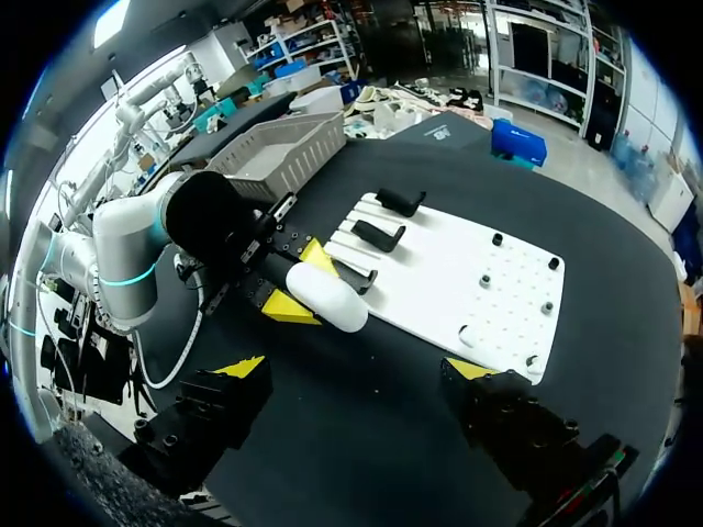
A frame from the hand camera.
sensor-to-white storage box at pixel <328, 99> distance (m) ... 1.368
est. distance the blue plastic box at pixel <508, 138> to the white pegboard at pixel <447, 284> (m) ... 1.167
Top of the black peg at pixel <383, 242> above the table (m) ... 0.039
